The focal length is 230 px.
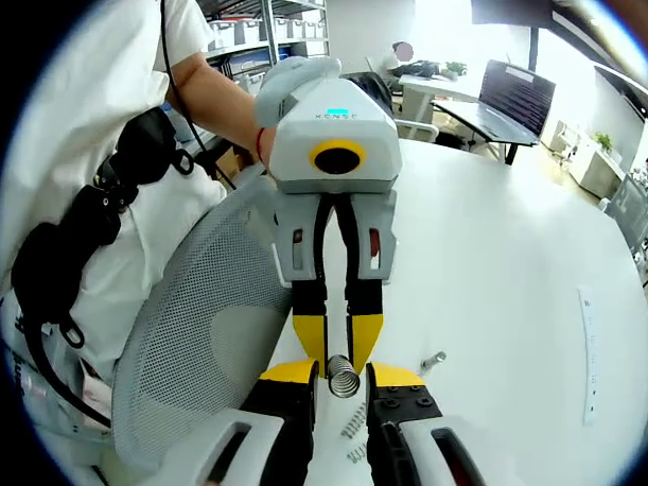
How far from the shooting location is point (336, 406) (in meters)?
0.220

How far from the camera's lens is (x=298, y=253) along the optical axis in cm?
14.2

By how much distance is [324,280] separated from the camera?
5.61 inches

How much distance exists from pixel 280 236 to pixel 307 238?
17 millimetres

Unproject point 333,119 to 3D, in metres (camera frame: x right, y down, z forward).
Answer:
(0.003, -0.054, 0.087)

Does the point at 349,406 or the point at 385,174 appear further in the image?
the point at 349,406

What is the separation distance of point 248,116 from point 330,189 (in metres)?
0.144

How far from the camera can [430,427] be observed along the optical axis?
0.043m

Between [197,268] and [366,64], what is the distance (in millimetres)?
3308

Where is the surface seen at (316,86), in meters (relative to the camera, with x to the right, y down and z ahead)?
(-0.005, -0.082, 0.098)

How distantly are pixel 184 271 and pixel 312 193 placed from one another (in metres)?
0.197

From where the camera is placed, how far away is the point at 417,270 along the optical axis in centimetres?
32.9

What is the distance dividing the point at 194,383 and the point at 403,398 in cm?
26.3

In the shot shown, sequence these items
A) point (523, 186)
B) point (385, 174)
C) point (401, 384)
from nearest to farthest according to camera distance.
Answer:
point (401, 384) → point (385, 174) → point (523, 186)

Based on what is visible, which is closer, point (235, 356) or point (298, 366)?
point (298, 366)

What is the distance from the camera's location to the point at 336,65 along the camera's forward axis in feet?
0.331

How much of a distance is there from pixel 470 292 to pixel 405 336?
131 mm

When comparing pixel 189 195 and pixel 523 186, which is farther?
pixel 523 186

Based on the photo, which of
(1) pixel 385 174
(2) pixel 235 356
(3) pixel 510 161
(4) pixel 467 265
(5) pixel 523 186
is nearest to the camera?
(1) pixel 385 174

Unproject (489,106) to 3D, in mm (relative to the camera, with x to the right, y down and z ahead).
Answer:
(633, -554, 583)

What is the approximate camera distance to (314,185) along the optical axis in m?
0.135

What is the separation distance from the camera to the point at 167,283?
21.6 centimetres

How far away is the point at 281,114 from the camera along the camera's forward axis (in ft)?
0.347
